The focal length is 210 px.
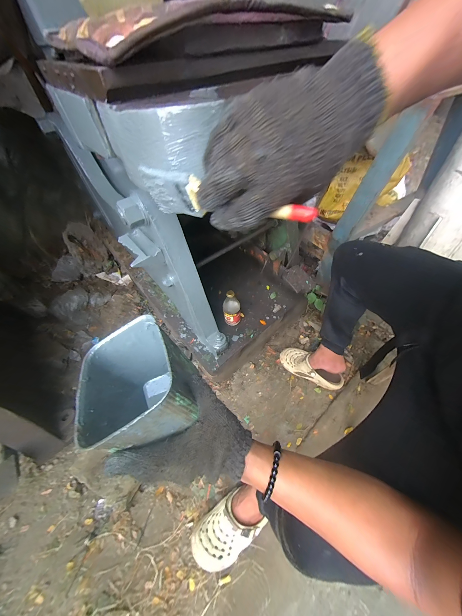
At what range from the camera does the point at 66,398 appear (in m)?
0.929

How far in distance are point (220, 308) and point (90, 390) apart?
0.663 m

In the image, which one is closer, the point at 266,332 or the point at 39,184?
the point at 266,332

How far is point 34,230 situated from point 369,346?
7.198ft

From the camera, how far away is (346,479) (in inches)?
10.56

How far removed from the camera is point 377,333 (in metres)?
0.995

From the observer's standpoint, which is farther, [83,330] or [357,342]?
[83,330]

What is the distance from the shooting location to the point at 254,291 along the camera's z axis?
3.126 ft

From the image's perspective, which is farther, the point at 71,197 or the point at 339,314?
the point at 71,197

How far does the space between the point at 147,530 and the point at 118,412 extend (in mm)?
630

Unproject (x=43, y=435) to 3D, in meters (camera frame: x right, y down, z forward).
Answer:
(-0.678, 0.463, 0.760)

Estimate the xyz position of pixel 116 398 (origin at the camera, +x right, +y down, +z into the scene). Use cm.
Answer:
(-17.2, 13.5, 31.5)

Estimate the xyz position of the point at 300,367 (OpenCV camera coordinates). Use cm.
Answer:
(29.1, 24.8, 88.1)

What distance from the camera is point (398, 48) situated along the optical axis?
0.565 feet

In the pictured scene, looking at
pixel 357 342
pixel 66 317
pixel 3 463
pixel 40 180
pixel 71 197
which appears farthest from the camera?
pixel 71 197

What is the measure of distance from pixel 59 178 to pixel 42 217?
0.981 feet

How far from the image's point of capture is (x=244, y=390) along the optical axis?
901 millimetres

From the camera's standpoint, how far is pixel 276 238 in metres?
0.919

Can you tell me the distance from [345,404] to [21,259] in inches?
77.95

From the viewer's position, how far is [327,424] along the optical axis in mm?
740

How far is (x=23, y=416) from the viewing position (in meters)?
0.715

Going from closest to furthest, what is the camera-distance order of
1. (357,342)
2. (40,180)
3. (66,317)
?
(357,342), (66,317), (40,180)

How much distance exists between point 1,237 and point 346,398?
2.060 meters
